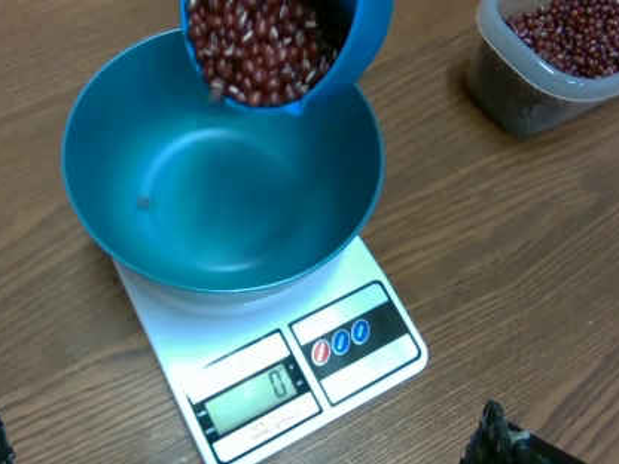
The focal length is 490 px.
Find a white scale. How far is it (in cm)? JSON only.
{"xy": [278, 359], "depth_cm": 29.0}
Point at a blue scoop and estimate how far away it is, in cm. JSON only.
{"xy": [338, 81], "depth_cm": 19.5}
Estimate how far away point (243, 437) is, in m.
0.275
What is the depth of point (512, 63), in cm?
32.7
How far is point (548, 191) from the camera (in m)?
0.367
